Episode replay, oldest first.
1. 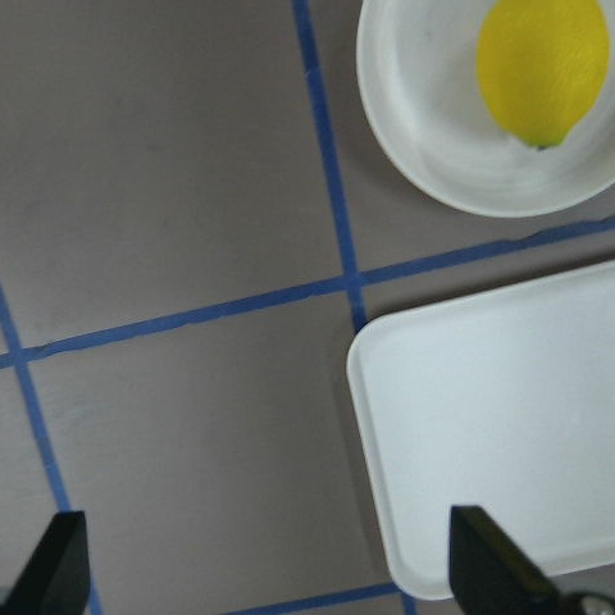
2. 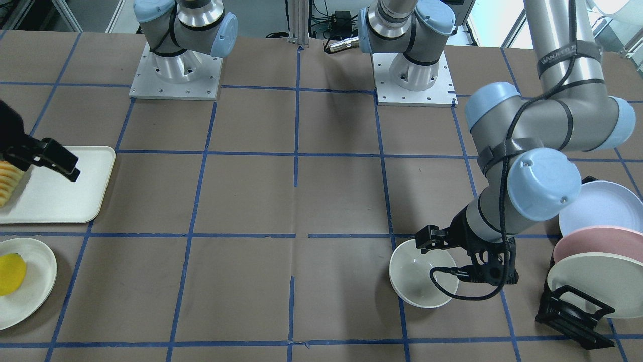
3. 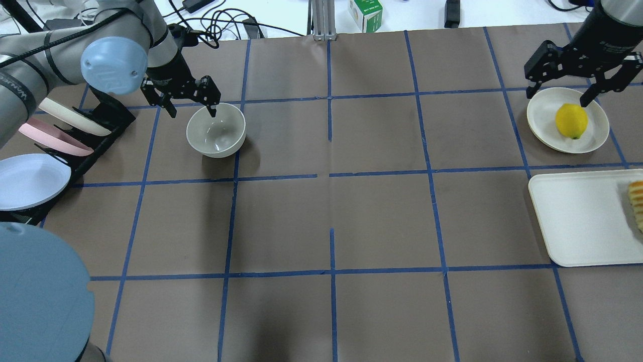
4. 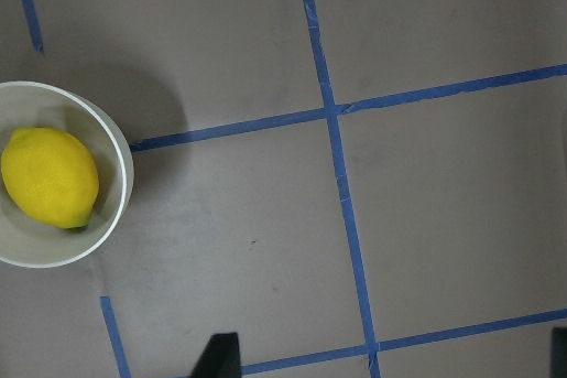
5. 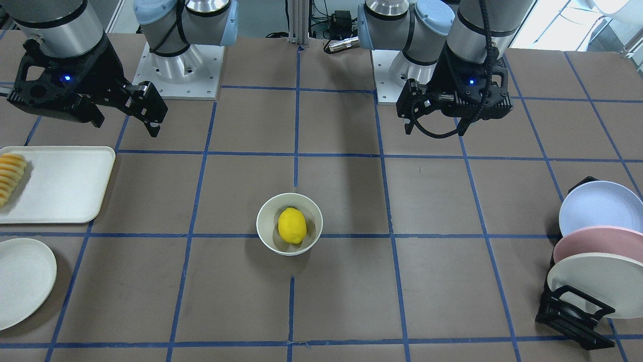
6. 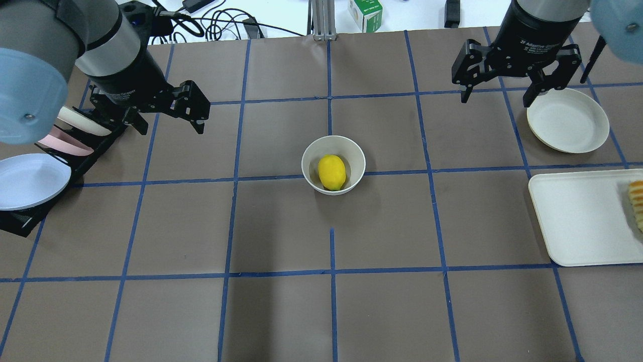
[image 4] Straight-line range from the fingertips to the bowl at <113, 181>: 15.3 in.
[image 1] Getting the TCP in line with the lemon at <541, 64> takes 6.1 in right and 6.6 in up.
